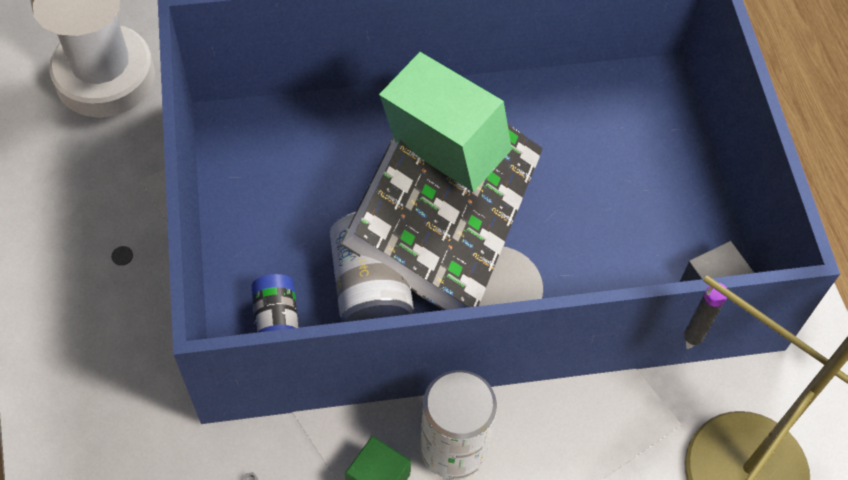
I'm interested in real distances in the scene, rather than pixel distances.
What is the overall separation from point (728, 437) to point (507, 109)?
1.463 ft

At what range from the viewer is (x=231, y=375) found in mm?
1075

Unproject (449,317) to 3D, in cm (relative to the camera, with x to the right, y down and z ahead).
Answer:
(2.2, 6.8, 104.3)

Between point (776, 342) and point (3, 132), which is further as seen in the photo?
point (3, 132)

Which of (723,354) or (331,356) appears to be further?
(723,354)

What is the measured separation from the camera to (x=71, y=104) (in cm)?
133.0

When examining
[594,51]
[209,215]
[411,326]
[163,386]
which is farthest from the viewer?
[594,51]

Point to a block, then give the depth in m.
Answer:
(447,121), 1.119 m

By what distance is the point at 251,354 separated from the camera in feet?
3.418

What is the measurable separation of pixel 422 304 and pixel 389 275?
0.078m

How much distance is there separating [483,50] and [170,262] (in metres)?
0.472

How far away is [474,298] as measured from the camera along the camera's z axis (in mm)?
1185

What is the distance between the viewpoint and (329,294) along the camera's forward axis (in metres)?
1.237

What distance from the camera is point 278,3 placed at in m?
1.228

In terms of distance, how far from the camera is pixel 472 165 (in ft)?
3.746

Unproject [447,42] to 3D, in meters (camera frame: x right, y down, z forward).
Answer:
(0.026, -0.221, 1.324)

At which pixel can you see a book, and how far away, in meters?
(440, 221), 1.195 meters

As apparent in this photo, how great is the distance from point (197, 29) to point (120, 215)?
8.58 inches

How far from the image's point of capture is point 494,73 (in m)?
1.384
